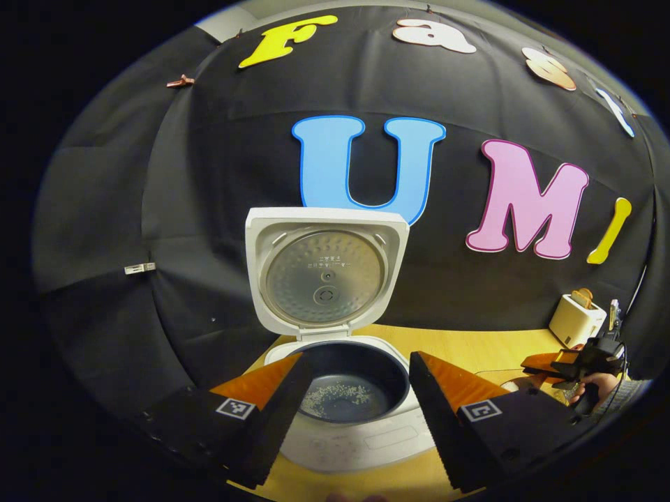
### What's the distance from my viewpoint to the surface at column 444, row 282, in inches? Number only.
20.5

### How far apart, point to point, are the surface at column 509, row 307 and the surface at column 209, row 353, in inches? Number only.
40.2

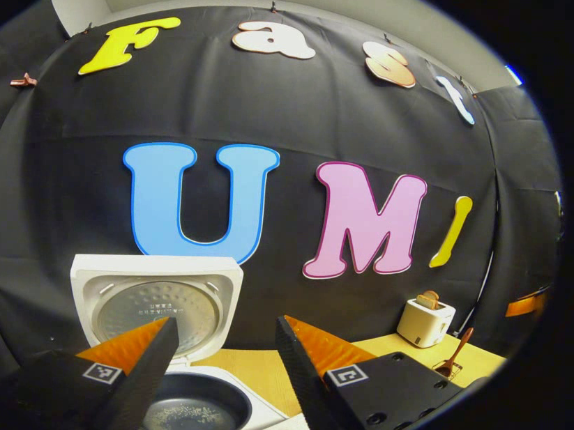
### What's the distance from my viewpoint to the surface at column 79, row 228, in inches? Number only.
14.1

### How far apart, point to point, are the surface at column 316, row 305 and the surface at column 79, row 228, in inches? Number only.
25.6

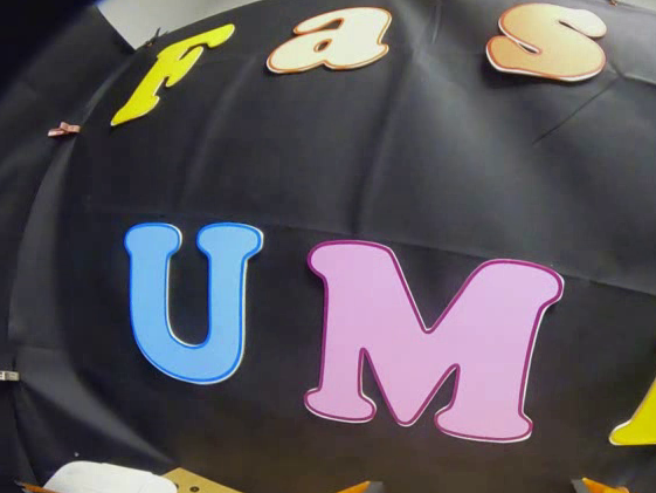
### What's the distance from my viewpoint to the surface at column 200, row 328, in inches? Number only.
23.8

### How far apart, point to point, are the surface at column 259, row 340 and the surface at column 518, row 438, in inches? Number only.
17.4

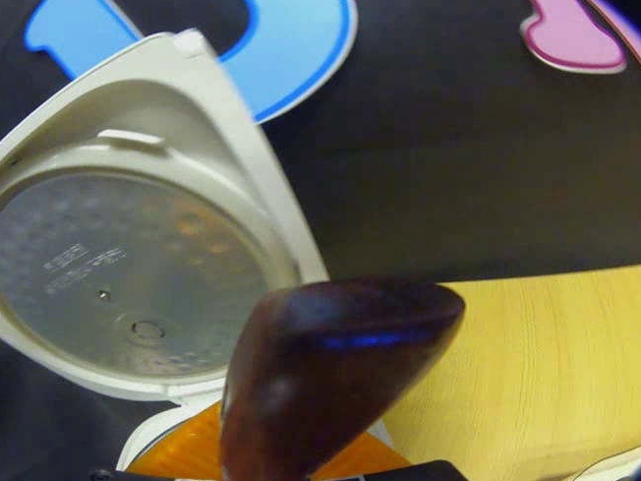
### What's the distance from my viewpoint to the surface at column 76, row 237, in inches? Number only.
4.8

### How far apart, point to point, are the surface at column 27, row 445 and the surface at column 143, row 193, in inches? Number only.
33.1

